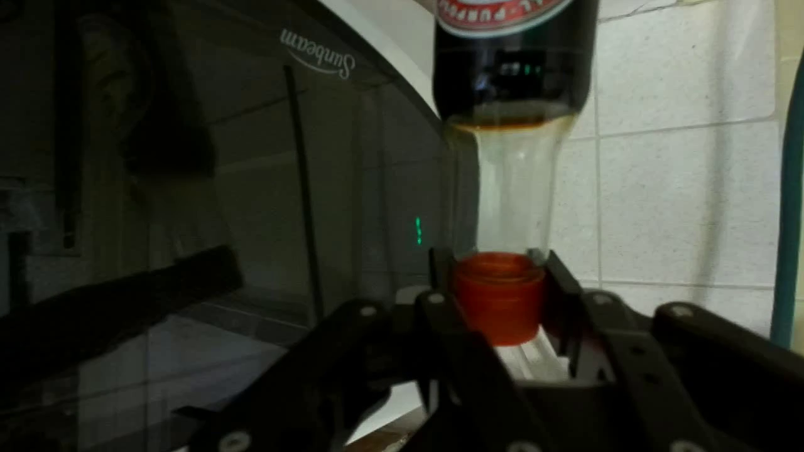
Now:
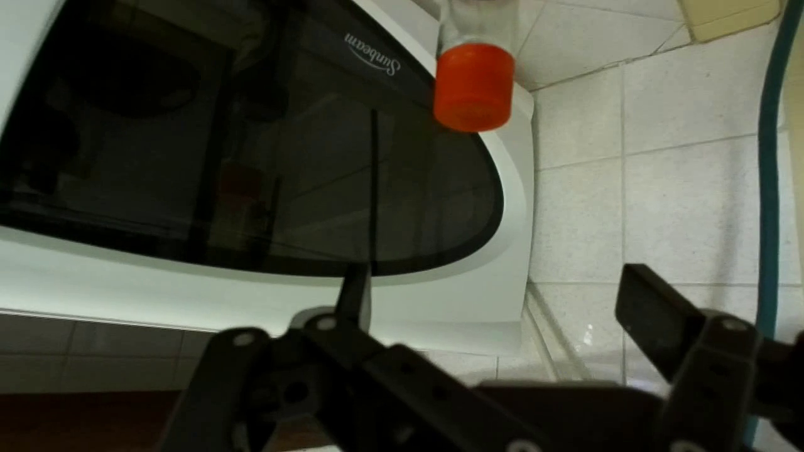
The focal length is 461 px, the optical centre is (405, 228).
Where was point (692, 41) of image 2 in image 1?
[677, 3]
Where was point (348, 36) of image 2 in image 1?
[284, 33]
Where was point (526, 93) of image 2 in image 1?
hidden
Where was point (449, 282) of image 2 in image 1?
hidden
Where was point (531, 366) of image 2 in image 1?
hidden
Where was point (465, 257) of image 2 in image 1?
hidden
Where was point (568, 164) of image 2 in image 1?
hidden
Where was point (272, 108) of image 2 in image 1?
[189, 173]
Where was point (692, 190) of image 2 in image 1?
[674, 181]
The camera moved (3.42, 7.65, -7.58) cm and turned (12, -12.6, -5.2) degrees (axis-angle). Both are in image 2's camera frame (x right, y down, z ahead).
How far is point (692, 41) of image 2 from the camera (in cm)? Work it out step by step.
In image 1: (677, 3)
Lens distortion: small
Corrected for the turn = (677, 3) rotated by (-12, 12.6, 5.2) degrees = (825, 117)
Parallax in x = 825 - 692 = 133 px
Pixels from centre = 825 - 405 = 420 px
Depth = (focal length * move right - pixels from centre * move ahead) / parallax = (461 * 3.42 - 420 * (-7.58)) / 133 = (1576.62 - (-3183.6)) / 133 = 4760.22 / 133 = 35.8 cm
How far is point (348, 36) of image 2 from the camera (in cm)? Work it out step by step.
In image 1: (284, 33)
Lens distortion: small
Corrected for the turn = (284, 33) rotated by (-12, 12.6, 5.2) degrees = (405, 138)
Parallax in y = 138 - 36 = 102 px
Pixels from centre = 138 - 228 = -90 px
Depth = (focal length * move down - pixels from centre * move ahead) / parallax = (461 * 7.65 - (-90) * (-7.58)) / 102 = (3526.65 - 682.2) / 102 = 2844.45 / 102 = 27.9 cm
